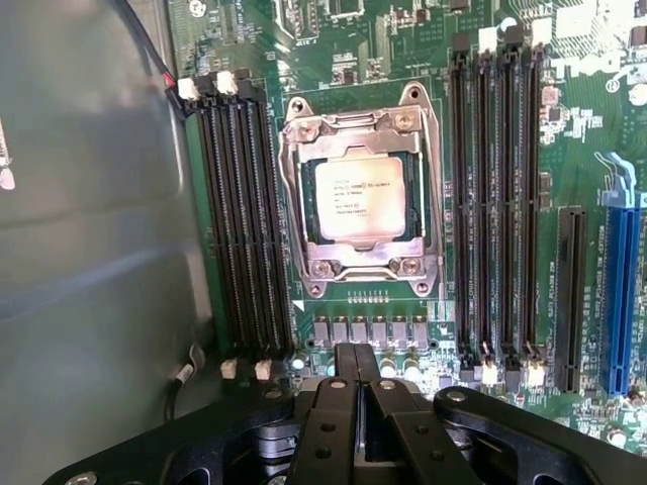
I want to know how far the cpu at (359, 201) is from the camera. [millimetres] Approximately 194 millimetres.
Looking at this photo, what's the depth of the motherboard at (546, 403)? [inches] Approximately 8.1 inches.
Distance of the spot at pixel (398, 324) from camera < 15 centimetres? No.
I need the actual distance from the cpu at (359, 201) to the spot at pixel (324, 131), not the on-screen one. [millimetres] Approximately 38 millimetres.
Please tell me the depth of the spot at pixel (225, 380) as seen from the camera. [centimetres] Approximately 24.2 centimetres.
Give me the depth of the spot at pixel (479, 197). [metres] Approximately 0.186 metres.
